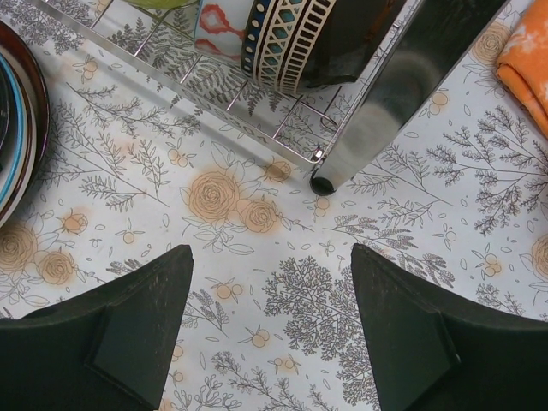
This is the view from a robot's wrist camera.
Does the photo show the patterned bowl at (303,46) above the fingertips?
yes
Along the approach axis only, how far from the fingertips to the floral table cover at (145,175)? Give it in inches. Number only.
4.6
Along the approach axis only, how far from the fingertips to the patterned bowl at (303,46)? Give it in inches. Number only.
3.2
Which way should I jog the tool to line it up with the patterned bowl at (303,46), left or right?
right
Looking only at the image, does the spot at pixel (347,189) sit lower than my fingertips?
no
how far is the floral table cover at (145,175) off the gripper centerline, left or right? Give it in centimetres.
left by 10.5
